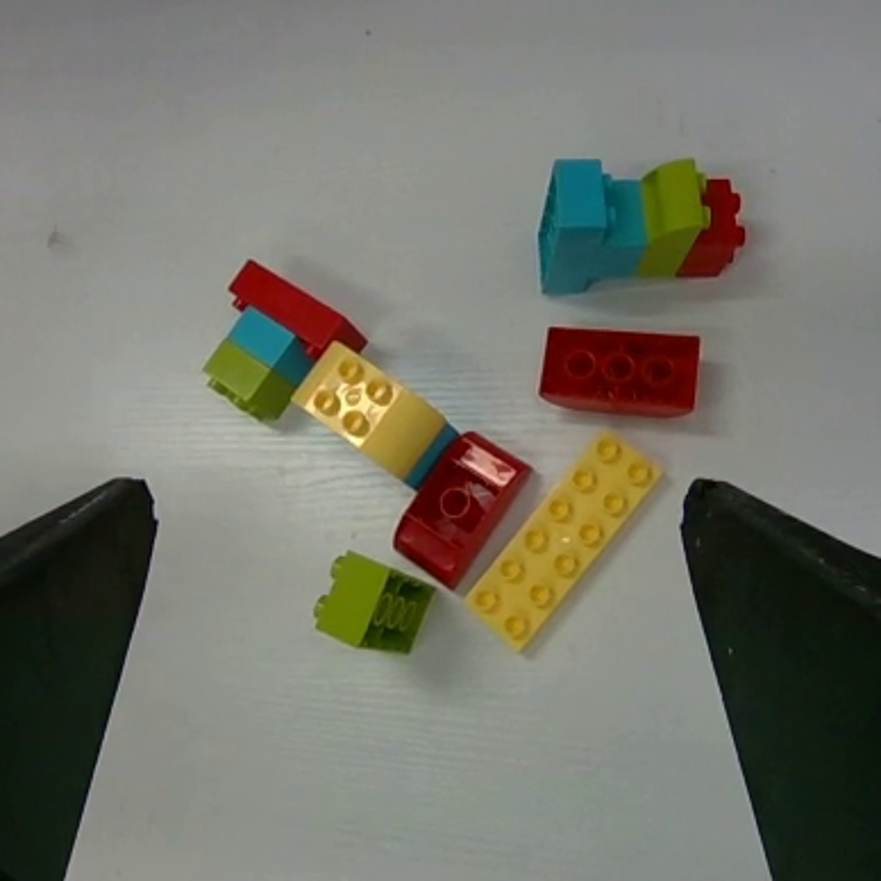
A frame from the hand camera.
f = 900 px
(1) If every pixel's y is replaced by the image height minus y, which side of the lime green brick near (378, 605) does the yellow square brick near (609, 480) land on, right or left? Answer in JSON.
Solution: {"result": "right"}
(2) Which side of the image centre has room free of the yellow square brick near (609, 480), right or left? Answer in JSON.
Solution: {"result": "left"}
